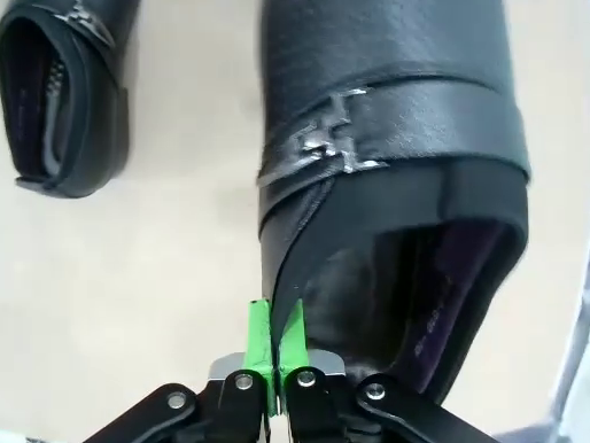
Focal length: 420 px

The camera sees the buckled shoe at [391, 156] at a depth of 89mm.
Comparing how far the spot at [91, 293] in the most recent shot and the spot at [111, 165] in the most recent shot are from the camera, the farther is the spot at [91, 293] in the most recent shot.
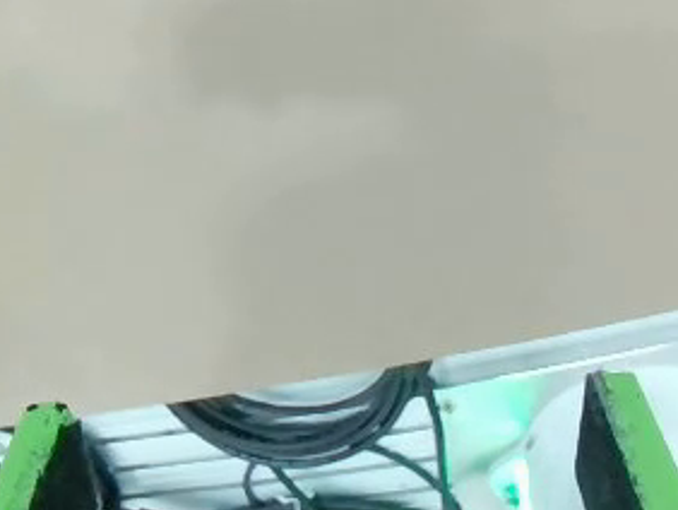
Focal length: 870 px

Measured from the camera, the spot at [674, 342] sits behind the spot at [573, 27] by 236mm.
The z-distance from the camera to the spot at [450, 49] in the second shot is 253mm.
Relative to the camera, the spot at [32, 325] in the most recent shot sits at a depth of 338mm.
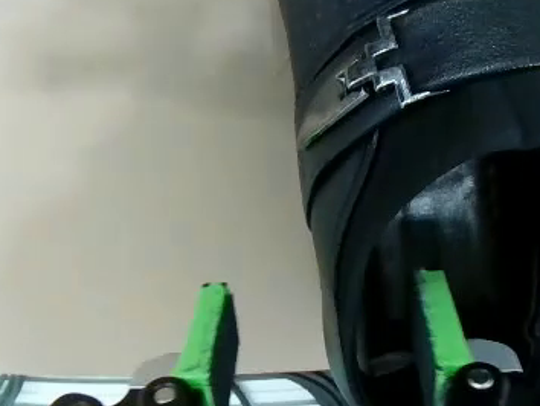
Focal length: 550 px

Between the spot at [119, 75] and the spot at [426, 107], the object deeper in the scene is the spot at [119, 75].
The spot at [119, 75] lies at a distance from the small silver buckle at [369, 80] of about 101mm.
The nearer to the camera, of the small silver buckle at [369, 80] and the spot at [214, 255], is the small silver buckle at [369, 80].
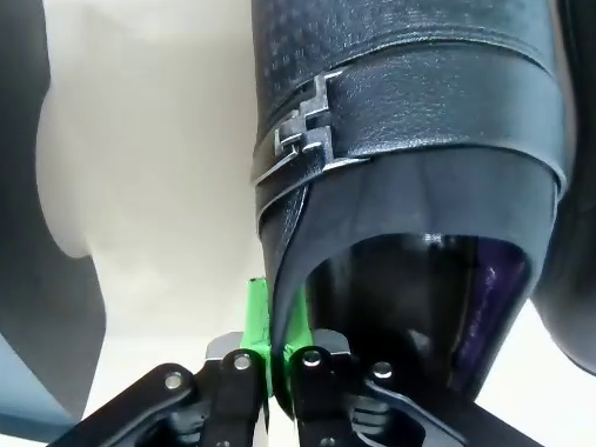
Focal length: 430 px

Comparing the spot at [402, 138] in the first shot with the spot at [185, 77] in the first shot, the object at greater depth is the spot at [185, 77] in the first shot.
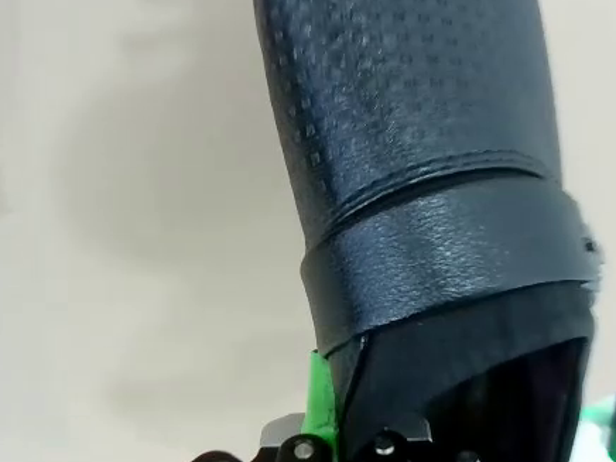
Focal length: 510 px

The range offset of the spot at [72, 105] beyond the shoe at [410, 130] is 149mm.
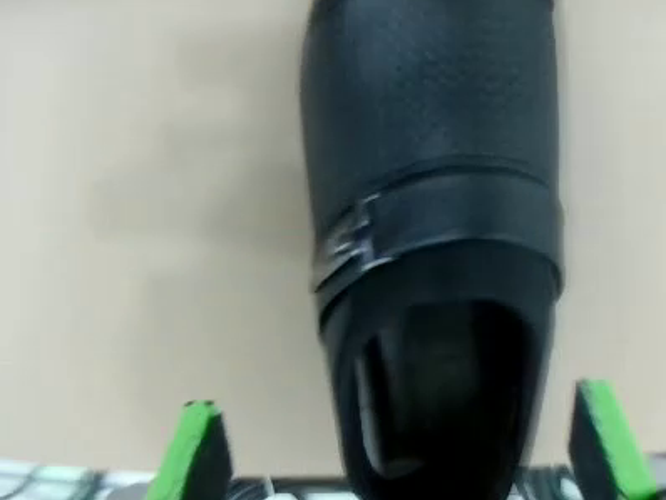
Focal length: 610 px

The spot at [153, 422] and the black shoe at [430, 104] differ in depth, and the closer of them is the black shoe at [430, 104].
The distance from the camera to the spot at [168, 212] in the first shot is 325mm.
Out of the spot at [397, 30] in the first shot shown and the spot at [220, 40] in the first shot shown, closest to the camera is the spot at [397, 30] in the first shot shown.
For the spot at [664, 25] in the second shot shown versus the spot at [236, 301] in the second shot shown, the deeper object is the spot at [236, 301] in the second shot shown.
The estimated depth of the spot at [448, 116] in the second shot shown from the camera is 265mm.
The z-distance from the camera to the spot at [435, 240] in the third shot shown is 152mm.
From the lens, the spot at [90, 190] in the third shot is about 198mm away.
